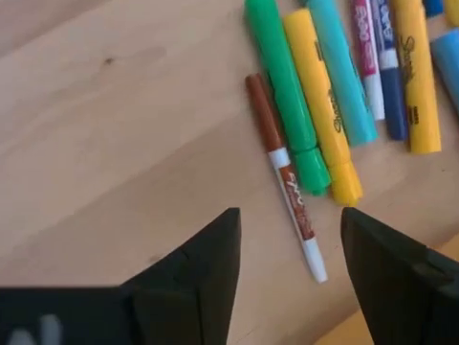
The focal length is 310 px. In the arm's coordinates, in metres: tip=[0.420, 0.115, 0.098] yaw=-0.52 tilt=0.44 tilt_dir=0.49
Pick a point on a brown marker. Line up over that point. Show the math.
Brown marker: at (253, 80)
Where the gripper would land: (238, 201)
Gap right in the picture ~ 0.007 m
Gap up in the picture ~ 0.074 m
Picture right, in the arm's axes = (cos(yaw), sin(yaw)) = (cos(-0.52), sin(-0.52)) = (0.868, -0.497)
Picture up, in the arm's axes = (-sin(yaw), cos(yaw)) = (0.497, 0.868)
Move = gap right * picture right + gap up * picture up = 0.007 * (0.868, -0.497) + 0.074 * (0.497, 0.868) = (0.043, 0.061) m
New position = tip + move = (0.420, 0.115) + (0.043, 0.061) = (0.463, 0.176) m
Distance to move = sqrt(0.043**2 + 0.061**2) = 0.075 m
Lined up already (within 0.02 m)? 0.075 >= 0.02, so no
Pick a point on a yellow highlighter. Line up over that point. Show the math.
Yellow highlighter: at (347, 192)
Where the gripper would land: (238, 201)
Gap right in the picture ~ 0.063 m
Gap up in the picture ~ 0.007 m
Picture right, in the arm's axes = (cos(yaw), sin(yaw)) = (cos(-0.52), sin(-0.52)) = (0.868, -0.497)
Picture up, in the arm's axes = (-sin(yaw), cos(yaw)) = (0.497, 0.868)
Move = gap right * picture right + gap up * picture up = 0.063 * (0.868, -0.497) + 0.007 * (0.497, 0.868) = (0.058, -0.025) m
New position = tip + move = (0.420, 0.115) + (0.058, -0.025) = (0.478, 0.090) m
Distance to move = sqrt(0.058**2 + (-0.025)**2) = 0.063 m
Lined up already (within 0.02 m)? 0.063 >= 0.02, so no
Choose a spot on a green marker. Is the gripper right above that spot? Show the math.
Green marker: at (294, 101)
Where the gripper would land: (238, 201)
Gap right in the picture ~ 0.028 m
Gap up in the picture ~ 0.061 m
Picture right, in the arm's axes = (cos(yaw), sin(yaw)) = (cos(-0.52), sin(-0.52)) = (0.868, -0.497)
Picture up, in the arm's axes = (-sin(yaw), cos(yaw)) = (0.497, 0.868)
Move = gap right * picture right + gap up * picture up = 0.028 * (0.868, -0.497) + 0.061 * (0.497, 0.868) = (0.055, 0.039) m
New position = tip + move = (0.420, 0.115) + (0.055, 0.039) = (0.475, 0.154) m
Distance to move = sqrt(0.055**2 + 0.039**2) = 0.067 m
Lined up (within 0.02 m)? 0.067 >= 0.02, so no
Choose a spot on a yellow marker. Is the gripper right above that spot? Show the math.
Yellow marker: at (411, 25)
Where the gripper would land: (238, 201)
Gap right in the picture ~ 0.103 m
Gap up in the picture ~ 0.111 m
Picture right, in the arm's axes = (cos(yaw), sin(yaw)) = (cos(-0.52), sin(-0.52)) = (0.868, -0.497)
Picture up, in the arm's axes = (-sin(yaw), cos(yaw)) = (0.497, 0.868)
Move = gap right * picture right + gap up * picture up = 0.103 * (0.868, -0.497) + 0.111 * (0.497, 0.868) = (0.145, 0.045) m
New position = tip + move = (0.420, 0.115) + (0.145, 0.045) = (0.565, 0.160) m
Distance to move = sqrt(0.145**2 + 0.045**2) = 0.152 m
Lined up (within 0.02 m)? 0.152 >= 0.02, so no
